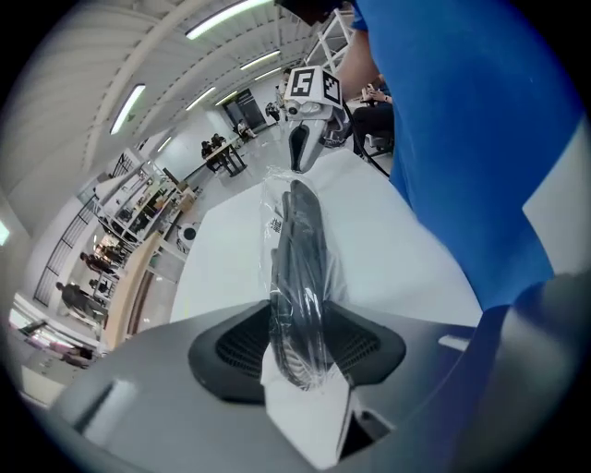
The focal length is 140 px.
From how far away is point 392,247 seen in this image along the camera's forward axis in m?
0.190

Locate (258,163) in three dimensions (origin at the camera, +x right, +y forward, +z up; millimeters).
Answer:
(-881, 3059, 1677)

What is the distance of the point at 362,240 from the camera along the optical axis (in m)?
0.217

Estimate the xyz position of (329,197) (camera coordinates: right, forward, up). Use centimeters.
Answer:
(7.9, 31.0, 8.3)

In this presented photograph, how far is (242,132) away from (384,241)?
7480 millimetres

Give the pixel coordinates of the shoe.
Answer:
[300, 269]

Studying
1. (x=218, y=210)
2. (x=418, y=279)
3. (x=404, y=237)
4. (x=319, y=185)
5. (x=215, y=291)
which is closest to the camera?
(x=418, y=279)

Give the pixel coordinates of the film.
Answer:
(274, 222)

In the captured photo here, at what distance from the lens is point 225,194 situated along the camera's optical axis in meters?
2.651

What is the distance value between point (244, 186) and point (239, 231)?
2488mm

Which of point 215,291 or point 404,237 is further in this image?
point 215,291

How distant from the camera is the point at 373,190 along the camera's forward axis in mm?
272

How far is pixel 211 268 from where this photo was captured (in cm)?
32.0

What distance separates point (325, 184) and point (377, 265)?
0.788 feet

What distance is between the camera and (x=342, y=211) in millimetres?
272

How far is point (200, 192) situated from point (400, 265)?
181.43 inches

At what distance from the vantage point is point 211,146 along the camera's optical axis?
3436 millimetres

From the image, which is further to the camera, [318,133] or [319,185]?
[319,185]

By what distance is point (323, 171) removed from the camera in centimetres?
38.4
